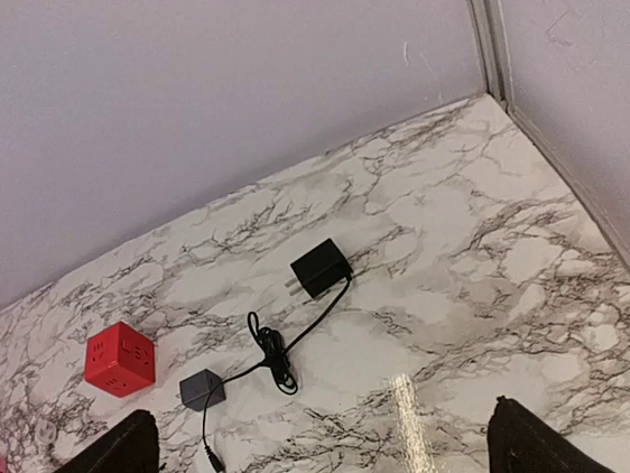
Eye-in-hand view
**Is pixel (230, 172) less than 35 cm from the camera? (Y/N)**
N

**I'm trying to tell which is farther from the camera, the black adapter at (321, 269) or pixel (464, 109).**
pixel (464, 109)

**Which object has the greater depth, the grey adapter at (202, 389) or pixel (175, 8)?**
pixel (175, 8)

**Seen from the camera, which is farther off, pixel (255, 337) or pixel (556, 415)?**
pixel (255, 337)

